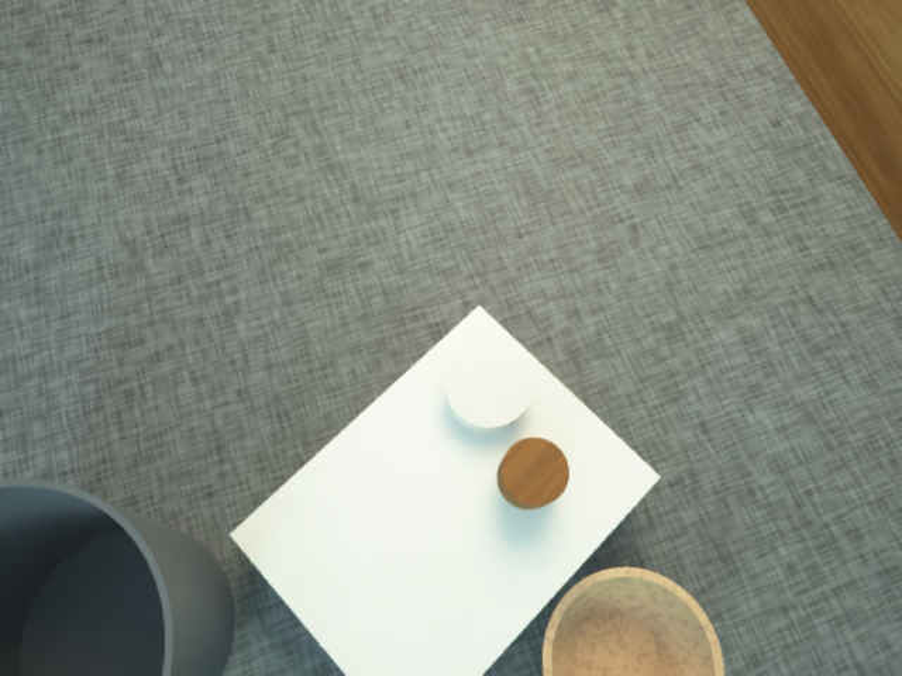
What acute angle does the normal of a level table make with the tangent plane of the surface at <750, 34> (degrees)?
90°.
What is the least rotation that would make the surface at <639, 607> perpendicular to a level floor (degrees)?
36°.
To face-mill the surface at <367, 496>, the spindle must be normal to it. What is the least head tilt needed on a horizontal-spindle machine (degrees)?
90°.
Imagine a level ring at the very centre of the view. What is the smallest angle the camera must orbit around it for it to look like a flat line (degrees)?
71°.
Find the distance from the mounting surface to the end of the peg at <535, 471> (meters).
0.029m.
